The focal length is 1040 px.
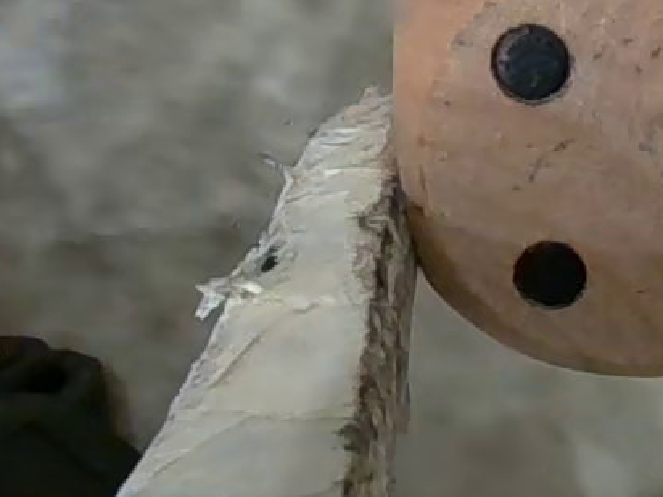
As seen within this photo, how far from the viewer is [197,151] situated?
0.561 metres

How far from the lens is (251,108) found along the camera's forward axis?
0.548 m

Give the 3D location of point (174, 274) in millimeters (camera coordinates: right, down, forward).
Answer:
(-79, 13, 580)

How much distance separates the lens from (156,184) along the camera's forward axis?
1.873 feet

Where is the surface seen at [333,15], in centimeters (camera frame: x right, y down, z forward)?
(0.3, -11.7, 52.5)

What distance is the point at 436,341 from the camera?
54.9 centimetres

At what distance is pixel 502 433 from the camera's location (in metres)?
0.550

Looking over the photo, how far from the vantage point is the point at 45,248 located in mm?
596

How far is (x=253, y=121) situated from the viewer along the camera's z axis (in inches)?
21.62

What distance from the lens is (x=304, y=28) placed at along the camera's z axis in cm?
53.0

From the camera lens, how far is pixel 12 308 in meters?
0.610
